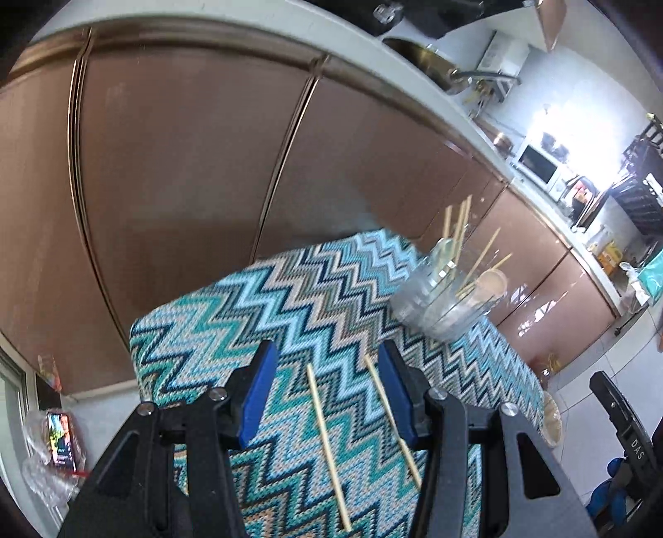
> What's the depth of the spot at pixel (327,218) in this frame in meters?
0.447 m
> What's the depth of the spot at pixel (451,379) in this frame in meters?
0.339 m
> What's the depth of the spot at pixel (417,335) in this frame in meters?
0.382 m
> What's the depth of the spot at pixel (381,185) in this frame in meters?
0.456 m
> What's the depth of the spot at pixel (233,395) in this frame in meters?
0.077 m
